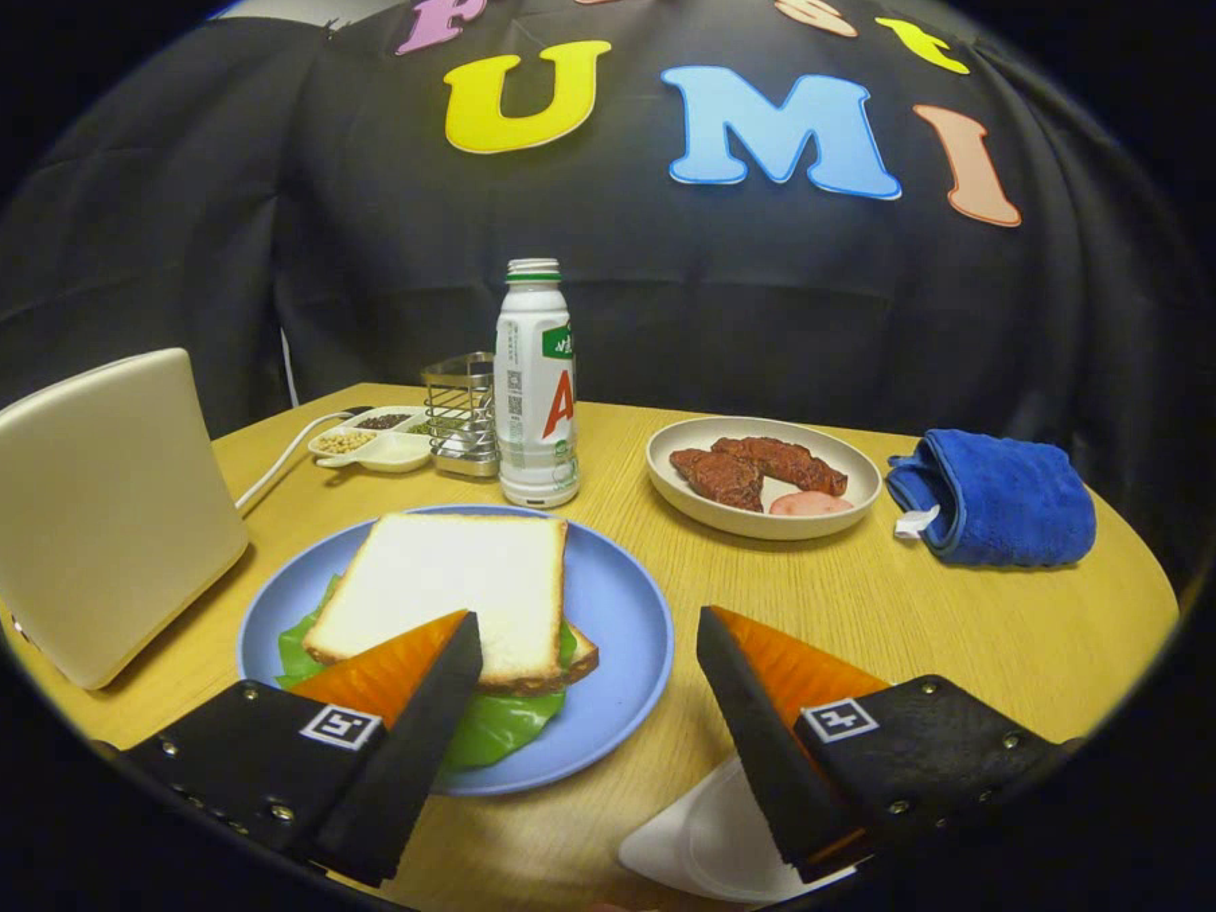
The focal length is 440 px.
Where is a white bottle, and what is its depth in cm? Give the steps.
Pixel: (537, 388)
Edges: (493, 385), (573, 381)
Size in pixels = sqrt((573 - 493)**2 + (385 - 381)**2) = 80 px
True size ~ 5.6 cm
Depth = focal length * true size / size in pixels = 440 * 5.6 / 80 = 30.8 cm
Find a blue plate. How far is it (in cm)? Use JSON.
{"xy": [627, 616], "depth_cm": 20.7}
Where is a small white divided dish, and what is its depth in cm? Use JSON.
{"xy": [377, 439], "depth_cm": 41.9}
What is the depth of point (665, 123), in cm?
48.9
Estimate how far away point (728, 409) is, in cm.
62.8
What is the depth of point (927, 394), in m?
0.53
